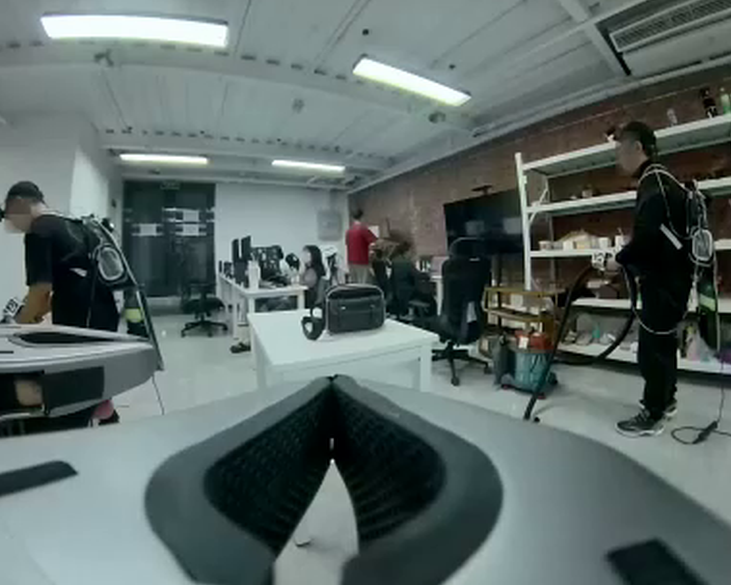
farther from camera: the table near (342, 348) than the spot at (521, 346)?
nope

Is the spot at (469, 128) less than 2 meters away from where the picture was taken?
nope

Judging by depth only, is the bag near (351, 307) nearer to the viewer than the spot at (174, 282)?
yep

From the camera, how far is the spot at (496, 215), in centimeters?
311.5 centimeters

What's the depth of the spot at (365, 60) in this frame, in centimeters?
171.7 centimeters

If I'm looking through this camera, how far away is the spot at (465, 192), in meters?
3.913 meters

